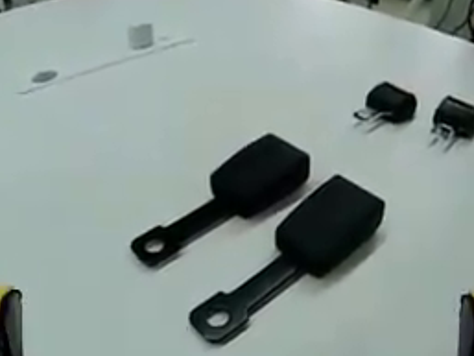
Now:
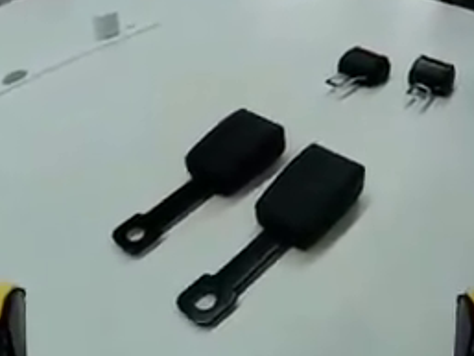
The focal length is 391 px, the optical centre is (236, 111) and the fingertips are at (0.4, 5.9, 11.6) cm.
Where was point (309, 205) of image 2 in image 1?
[327, 235]
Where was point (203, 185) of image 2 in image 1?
[225, 205]
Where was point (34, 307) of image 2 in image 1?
[31, 310]
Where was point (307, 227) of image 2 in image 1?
[323, 256]
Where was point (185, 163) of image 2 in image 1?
[209, 182]
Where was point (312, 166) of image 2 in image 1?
[334, 197]
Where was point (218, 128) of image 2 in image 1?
[245, 150]
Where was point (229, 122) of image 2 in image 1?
[256, 146]
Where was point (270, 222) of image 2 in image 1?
[288, 247]
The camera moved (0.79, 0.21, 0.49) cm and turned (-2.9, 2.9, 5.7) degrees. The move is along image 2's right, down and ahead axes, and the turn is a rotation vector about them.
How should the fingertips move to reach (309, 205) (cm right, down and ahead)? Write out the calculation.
In image 1: (327, 235)
Lens distortion: small
With the camera's turn undone = (327, 235) rotated by (2.9, -2.9, -5.7) degrees = (316, 204)
Parallax in x = 316 - 309 = 7 px, too small to triangulate
Depth ≈ 24.5 cm
Right of the camera ≈ 4.7 cm
Down from the camera ≈ 6.1 cm
Offset = (right, down, depth) - fingertips = (4.7, 6.1, 24.5) - (0.4, 5.9, 11.6) = (4.3, 0.2, 12.9) cm
Would closing now pinch that exact spot? no
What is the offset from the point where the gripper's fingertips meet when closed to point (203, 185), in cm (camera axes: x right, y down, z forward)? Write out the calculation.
In image 1: (225, 205)
Lens distortion: small
With the camera's turn undone = (225, 205) rotated by (2.9, -2.9, -5.7) degrees = (214, 186)
Parallax in x = 214 - 203 = 11 px
Pixels from centre = 214 - 236 = -22 px
Depth = (focal length · move right - pixels from centre · move ahead) / parallax = (391 · 0.79 - (-22) · 0.49) / 11 = (308.89 - (-10.78)) / 11 = 319.67 / 11 = 29.1 cm
Right of the camera = (x - centre x) · depth / focal length = (203 - 236) · 29.1 / 391 = -2.5 cm
Down from the camera = (y - centre y) · depth / focal length = (185 - 111) · 29.1 / 391 = 5.5 cm
Offset = (right, down, depth) - fingertips = (-2.5, 5.5, 29.1) - (0.4, 5.9, 11.6) = (-2.9, -0.4, 17.5) cm
Would closing now pinch that exact spot? no
